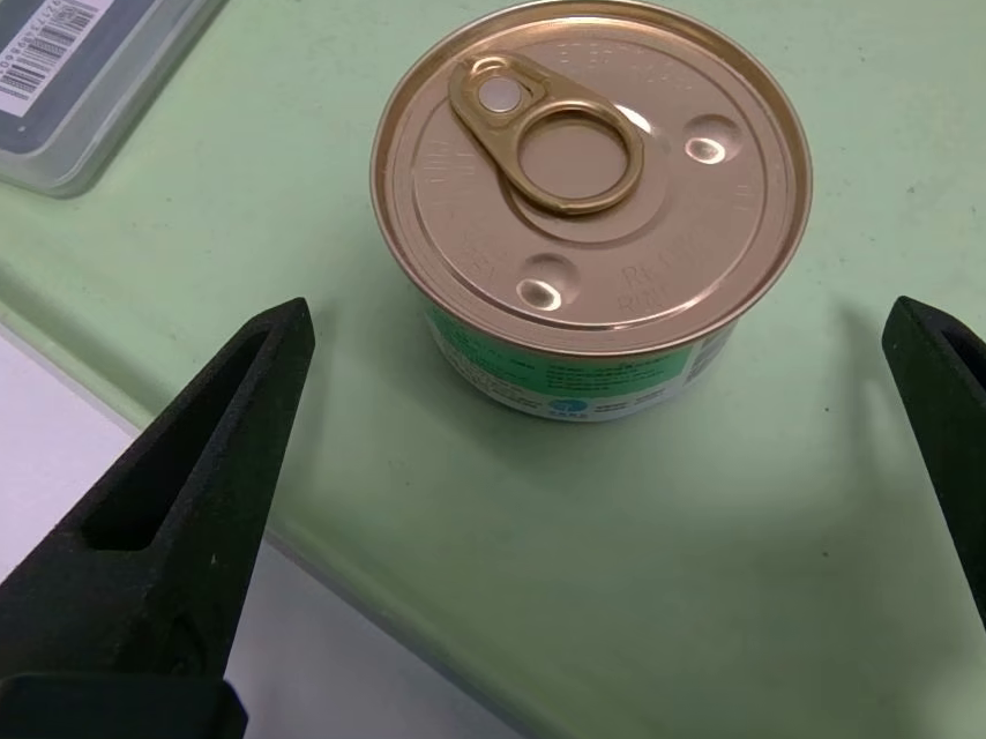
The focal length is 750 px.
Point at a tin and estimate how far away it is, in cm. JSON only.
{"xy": [595, 166], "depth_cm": 11.6}
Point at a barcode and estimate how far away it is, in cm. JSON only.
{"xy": [45, 42], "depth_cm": 15.4}
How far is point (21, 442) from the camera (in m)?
0.137
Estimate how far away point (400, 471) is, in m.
0.132
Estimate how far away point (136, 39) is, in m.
0.155
